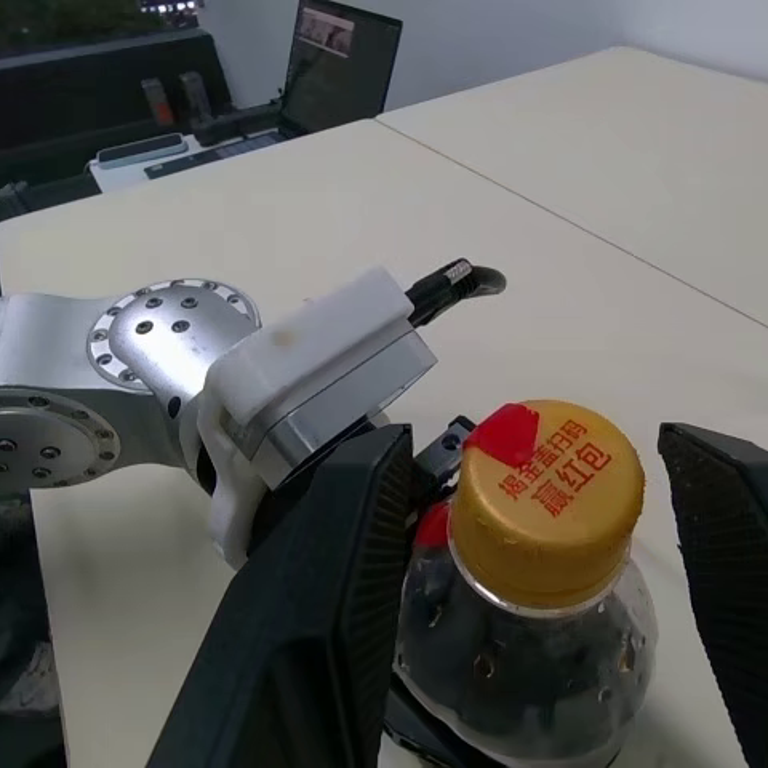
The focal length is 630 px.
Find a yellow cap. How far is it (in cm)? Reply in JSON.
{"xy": [541, 528], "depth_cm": 8.9}
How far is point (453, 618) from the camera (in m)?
0.12
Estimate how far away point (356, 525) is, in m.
0.07
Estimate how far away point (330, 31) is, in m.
0.97
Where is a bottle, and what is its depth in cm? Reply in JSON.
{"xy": [528, 631], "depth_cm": 10.9}
